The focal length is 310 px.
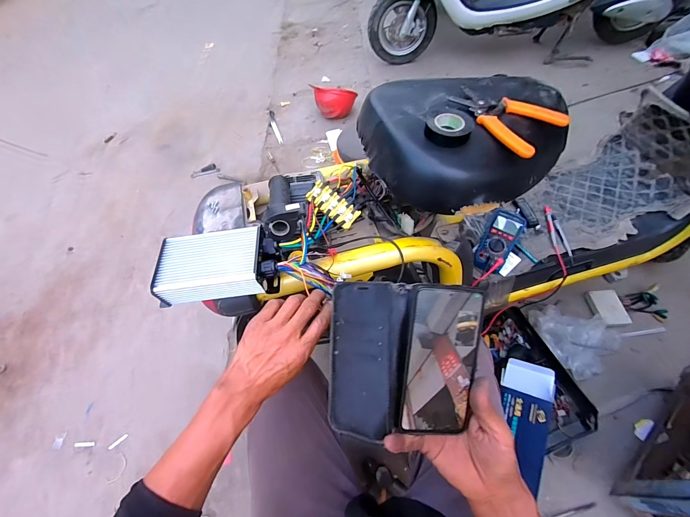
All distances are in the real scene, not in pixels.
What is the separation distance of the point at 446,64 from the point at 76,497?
2.273m

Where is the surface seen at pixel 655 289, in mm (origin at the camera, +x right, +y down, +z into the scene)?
(932, 92, 934)

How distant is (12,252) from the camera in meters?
1.295

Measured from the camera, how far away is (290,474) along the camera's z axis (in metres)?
0.470

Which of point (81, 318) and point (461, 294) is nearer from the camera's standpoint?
point (461, 294)

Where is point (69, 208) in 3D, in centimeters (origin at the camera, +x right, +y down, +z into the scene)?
(-125.9, -23.0, 142.3)

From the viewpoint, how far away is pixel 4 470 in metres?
0.874

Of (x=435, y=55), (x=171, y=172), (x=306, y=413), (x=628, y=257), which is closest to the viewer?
(x=306, y=413)

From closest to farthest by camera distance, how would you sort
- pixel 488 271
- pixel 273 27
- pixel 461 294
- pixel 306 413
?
pixel 461 294, pixel 306 413, pixel 488 271, pixel 273 27

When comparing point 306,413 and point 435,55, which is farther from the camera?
point 435,55

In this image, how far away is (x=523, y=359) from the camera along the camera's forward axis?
818mm

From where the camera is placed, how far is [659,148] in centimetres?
67.5

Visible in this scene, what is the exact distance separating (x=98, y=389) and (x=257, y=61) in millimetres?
1958

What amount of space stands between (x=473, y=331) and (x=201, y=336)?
994mm

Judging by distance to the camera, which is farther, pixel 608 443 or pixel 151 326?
pixel 151 326

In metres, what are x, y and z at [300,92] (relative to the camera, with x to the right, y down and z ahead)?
(-0.255, -0.951, 1.781)

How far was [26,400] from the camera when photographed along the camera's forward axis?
0.974m

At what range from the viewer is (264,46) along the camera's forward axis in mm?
2071

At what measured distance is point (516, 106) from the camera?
424mm

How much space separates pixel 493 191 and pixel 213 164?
142.6 cm

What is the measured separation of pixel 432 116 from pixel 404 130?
39 millimetres

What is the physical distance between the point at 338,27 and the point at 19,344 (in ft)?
7.803

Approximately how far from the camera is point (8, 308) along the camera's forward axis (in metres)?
1.147
